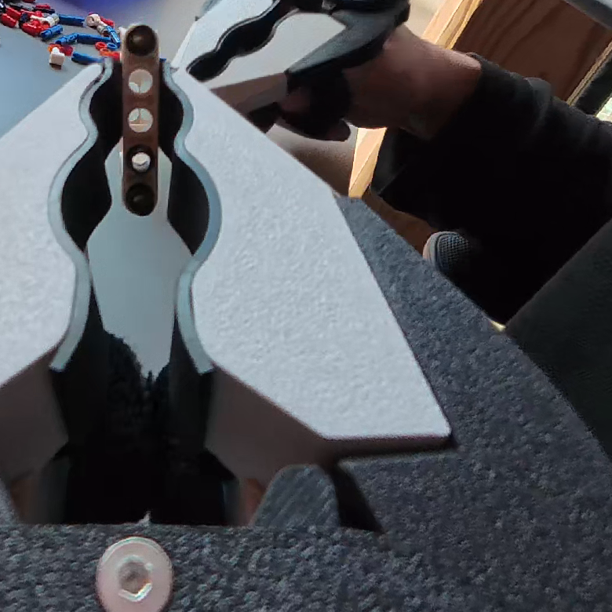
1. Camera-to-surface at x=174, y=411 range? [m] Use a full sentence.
The distance between the lens and the surface at x=174, y=411 is 0.208 m.
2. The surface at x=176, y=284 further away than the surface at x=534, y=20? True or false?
false
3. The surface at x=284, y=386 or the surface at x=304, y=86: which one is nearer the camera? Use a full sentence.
Looking at the surface at x=284, y=386 and the surface at x=304, y=86, the camera sits closer to the surface at x=284, y=386.
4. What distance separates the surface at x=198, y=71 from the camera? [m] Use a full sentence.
Relative to the camera, the surface at x=198, y=71 sits at a depth of 0.284 m.
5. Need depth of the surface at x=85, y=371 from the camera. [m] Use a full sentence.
In this image, the depth of the surface at x=85, y=371 is roughly 0.073 m.
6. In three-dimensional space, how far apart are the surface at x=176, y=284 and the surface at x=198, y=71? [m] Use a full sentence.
The surface at x=198, y=71 lies at a distance from the surface at x=176, y=284 of about 0.103 m.
